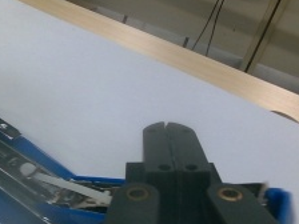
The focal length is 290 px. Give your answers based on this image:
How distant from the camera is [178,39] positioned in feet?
4.73

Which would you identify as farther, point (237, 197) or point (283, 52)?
point (283, 52)

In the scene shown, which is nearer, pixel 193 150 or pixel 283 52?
pixel 193 150

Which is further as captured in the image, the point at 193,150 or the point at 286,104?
the point at 286,104

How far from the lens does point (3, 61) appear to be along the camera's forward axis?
0.27 meters

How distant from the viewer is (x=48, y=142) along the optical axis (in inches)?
8.15

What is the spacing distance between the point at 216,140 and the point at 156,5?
1.27 meters

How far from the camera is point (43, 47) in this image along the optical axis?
0.31m

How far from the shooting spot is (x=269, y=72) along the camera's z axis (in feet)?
4.53

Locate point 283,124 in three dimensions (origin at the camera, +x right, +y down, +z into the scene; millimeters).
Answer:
(128, 13, 281)

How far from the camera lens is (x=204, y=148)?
233 millimetres

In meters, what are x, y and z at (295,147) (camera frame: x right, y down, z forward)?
(0.128, 0.031, 0.256)

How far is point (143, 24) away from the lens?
148.2 cm

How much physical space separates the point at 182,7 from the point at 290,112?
112.9 cm

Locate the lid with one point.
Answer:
(276, 203)

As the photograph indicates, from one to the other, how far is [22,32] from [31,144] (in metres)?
0.19

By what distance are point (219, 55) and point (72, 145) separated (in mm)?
1314

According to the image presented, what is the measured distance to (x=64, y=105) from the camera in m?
0.24
